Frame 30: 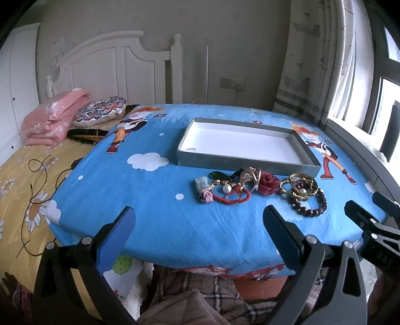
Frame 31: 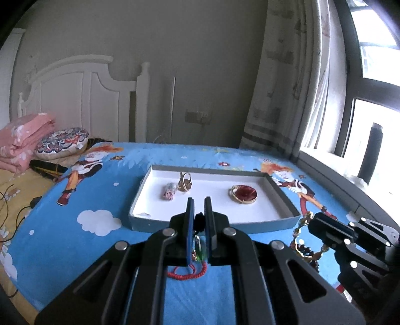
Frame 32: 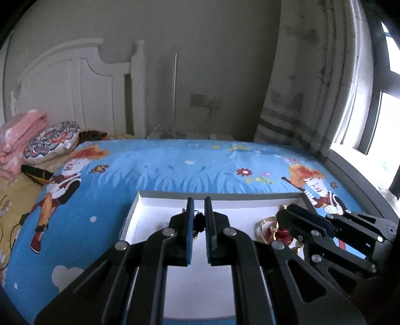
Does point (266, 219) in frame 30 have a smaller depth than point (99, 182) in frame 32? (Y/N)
Y
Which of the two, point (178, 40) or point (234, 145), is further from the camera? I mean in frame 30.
point (178, 40)
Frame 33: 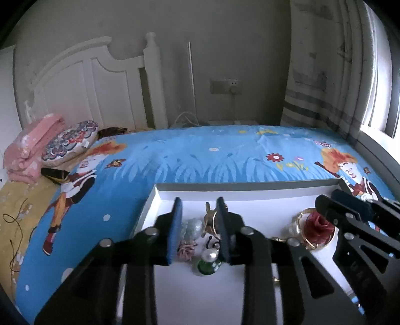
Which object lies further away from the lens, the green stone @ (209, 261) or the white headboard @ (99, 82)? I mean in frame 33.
white headboard
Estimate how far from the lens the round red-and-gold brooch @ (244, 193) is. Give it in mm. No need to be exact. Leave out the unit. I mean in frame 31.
306
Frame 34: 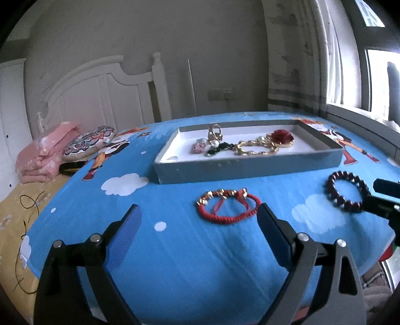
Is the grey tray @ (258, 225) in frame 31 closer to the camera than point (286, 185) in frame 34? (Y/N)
N
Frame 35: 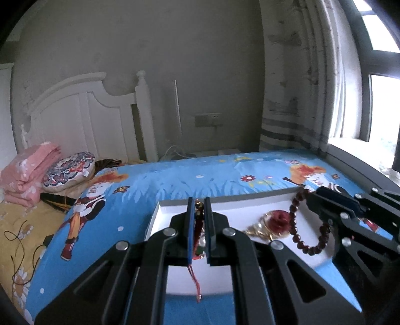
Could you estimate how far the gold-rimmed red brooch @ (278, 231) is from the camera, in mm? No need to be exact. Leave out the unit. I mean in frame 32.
182
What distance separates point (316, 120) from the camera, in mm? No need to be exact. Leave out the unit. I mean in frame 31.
577
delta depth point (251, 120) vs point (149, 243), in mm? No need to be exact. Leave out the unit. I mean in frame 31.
755
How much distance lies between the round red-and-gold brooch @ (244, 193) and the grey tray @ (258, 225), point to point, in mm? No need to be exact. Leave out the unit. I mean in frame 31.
94
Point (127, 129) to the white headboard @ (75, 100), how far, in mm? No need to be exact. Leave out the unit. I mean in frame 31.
514
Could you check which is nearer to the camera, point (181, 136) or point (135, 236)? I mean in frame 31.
point (135, 236)
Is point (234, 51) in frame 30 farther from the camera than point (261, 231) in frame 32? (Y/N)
Y
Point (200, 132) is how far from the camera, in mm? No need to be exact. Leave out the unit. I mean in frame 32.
940
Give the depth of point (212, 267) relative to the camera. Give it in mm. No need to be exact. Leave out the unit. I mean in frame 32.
157
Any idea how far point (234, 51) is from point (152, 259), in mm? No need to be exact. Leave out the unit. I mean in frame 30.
1140
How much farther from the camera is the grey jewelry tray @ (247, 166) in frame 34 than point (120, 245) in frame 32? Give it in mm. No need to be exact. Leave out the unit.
123
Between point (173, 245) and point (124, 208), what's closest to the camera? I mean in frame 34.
point (173, 245)
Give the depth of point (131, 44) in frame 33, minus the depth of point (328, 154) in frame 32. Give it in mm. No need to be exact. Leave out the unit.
192
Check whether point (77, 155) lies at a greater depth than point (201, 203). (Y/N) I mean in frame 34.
Y
